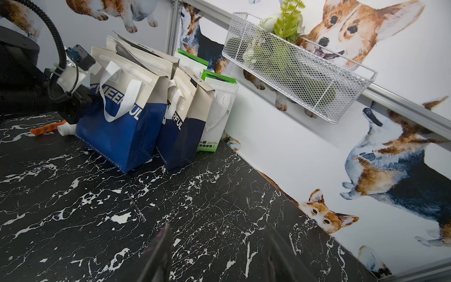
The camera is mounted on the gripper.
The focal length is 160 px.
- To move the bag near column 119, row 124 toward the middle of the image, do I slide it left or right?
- right
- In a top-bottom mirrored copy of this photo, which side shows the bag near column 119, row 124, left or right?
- left
